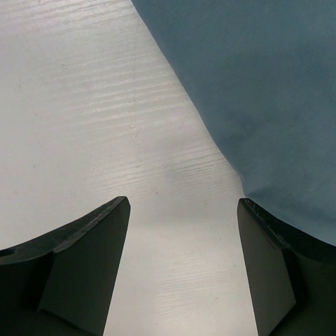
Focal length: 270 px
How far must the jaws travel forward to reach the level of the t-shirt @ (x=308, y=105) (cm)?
approx. 7.1 centimeters
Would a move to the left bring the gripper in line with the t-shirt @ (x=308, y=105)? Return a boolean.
false
